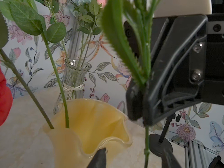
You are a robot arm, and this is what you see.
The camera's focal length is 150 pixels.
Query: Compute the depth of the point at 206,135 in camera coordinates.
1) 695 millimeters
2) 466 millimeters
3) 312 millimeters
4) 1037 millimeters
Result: 1
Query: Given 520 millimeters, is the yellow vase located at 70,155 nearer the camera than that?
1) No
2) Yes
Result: 2
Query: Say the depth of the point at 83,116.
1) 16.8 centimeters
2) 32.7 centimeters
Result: 2
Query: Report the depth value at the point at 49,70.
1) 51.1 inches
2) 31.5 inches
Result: 2
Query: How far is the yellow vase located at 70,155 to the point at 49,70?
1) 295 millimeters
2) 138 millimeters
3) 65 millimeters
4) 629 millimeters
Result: 4
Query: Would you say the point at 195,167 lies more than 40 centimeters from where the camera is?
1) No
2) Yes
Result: 2
